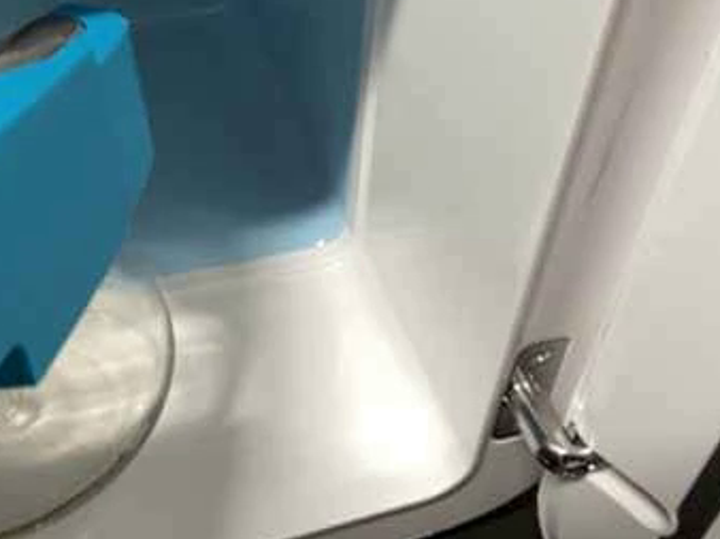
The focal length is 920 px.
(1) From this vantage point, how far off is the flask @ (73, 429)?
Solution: 8.2 in
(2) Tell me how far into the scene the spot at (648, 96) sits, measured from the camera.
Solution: 5.6 in
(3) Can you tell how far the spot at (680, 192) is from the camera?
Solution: 5.8 in
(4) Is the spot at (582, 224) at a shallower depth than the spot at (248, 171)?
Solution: yes
